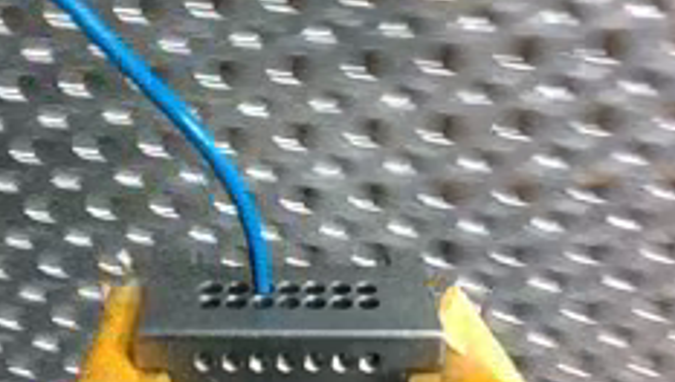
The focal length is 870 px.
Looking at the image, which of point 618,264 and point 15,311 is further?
point 15,311

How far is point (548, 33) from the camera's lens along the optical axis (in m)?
0.226

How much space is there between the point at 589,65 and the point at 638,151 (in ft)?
0.094

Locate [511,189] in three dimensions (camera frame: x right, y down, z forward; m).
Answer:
(0.048, 0.000, 0.247)

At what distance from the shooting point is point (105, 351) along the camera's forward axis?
125 mm

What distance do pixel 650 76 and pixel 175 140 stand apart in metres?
0.128

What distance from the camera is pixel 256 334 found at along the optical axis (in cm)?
12.3

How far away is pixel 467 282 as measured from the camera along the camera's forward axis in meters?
0.261

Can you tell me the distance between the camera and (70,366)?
0.948ft

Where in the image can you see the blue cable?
(123, 62)

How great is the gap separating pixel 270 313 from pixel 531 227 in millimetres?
141

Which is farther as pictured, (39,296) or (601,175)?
(39,296)

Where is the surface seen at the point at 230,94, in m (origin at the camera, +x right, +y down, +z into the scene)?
(-0.030, -0.027, 0.240)

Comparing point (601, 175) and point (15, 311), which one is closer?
point (601, 175)

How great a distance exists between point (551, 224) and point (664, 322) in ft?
0.151

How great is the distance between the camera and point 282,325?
0.407 ft

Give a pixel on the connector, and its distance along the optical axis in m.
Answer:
[282,331], 0.123 m

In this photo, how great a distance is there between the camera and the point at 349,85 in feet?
0.776

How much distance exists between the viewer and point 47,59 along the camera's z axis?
0.790 feet
